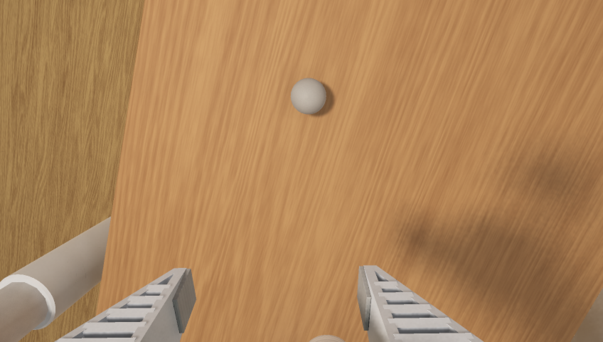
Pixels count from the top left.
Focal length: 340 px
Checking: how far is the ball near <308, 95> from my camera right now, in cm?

36.2 centimetres

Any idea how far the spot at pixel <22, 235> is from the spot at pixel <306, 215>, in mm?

1345 millimetres

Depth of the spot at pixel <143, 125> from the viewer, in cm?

42.7 centimetres

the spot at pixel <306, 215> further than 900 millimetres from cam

no

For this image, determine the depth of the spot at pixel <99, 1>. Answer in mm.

1043 millimetres

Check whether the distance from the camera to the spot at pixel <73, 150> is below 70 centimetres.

no

